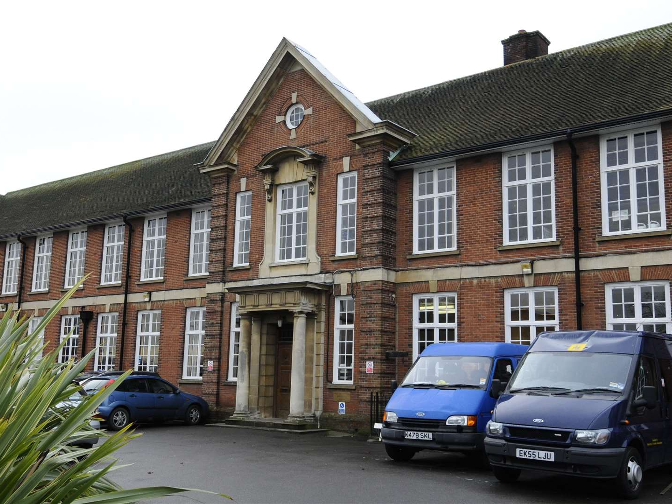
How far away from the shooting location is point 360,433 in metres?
17.7

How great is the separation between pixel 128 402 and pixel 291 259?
19.9 feet

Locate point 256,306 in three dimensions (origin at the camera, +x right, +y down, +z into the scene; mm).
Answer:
(-2279, 1580, 20014)

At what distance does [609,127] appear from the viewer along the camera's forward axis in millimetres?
15744

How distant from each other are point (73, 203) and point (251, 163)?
12942 millimetres

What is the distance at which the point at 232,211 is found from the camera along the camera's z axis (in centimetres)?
2251

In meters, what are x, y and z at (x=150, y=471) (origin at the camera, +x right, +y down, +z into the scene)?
(-3.07, 3.62, 11.47)

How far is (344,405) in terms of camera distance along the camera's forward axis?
18.5 metres

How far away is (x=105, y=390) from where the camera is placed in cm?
384

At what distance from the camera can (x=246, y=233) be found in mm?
22115

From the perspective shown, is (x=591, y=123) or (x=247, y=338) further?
(x=247, y=338)

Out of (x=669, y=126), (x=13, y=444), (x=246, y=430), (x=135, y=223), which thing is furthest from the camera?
(x=135, y=223)

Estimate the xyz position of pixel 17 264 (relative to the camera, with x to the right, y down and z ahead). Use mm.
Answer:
(-14045, 565, 30756)

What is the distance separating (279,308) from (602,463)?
1192 cm

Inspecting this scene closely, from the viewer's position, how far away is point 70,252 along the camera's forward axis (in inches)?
1128

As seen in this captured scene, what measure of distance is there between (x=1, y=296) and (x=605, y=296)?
85.1 ft

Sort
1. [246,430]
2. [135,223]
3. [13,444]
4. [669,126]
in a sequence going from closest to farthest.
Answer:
[13,444] < [669,126] < [246,430] < [135,223]

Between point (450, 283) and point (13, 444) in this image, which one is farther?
point (450, 283)

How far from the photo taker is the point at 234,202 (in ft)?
73.9

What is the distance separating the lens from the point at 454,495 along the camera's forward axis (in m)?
9.29

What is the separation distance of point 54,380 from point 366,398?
14449 mm

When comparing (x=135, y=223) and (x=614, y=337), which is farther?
(x=135, y=223)

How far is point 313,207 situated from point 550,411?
12.1 m
